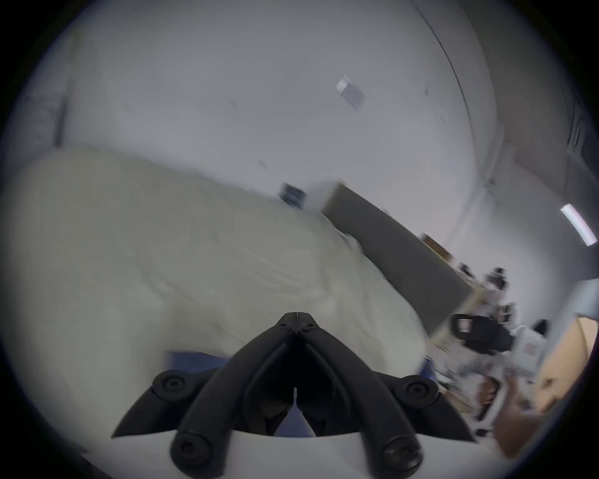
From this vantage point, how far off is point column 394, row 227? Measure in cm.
About 86 centimetres
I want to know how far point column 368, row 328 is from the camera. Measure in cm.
About 51 centimetres
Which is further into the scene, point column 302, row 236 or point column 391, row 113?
Point column 391, row 113
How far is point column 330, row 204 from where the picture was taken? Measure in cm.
About 130 centimetres
